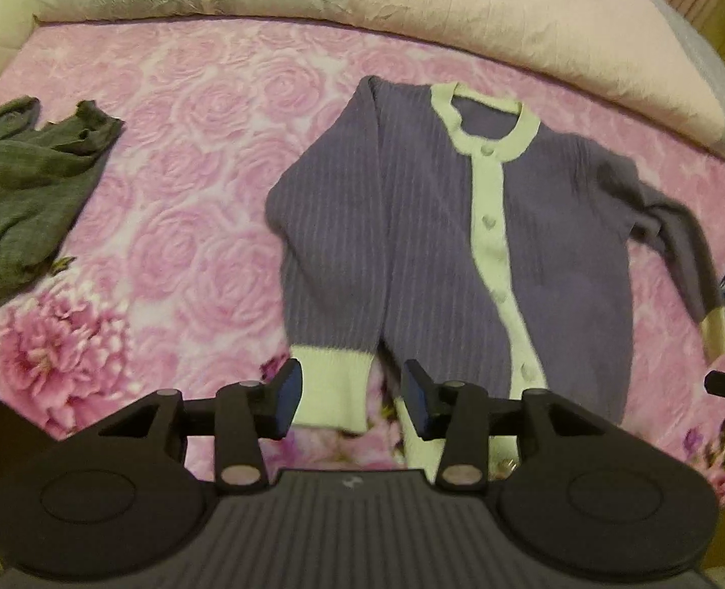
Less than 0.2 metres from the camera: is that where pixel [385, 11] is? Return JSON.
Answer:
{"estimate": false}
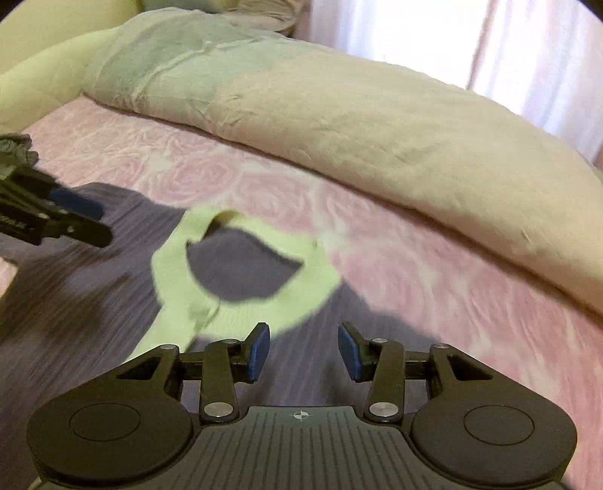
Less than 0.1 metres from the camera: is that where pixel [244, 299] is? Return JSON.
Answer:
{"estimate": false}
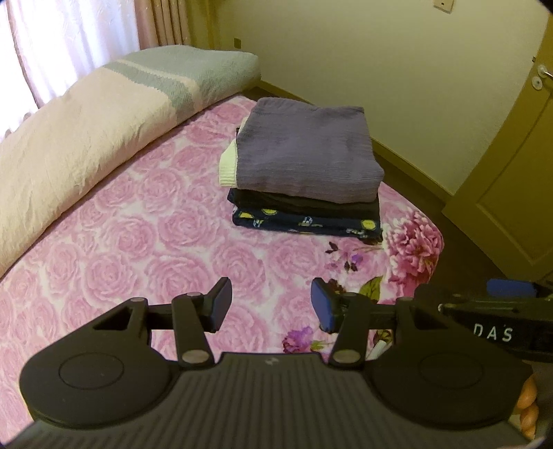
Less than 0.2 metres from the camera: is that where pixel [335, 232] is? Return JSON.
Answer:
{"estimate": false}
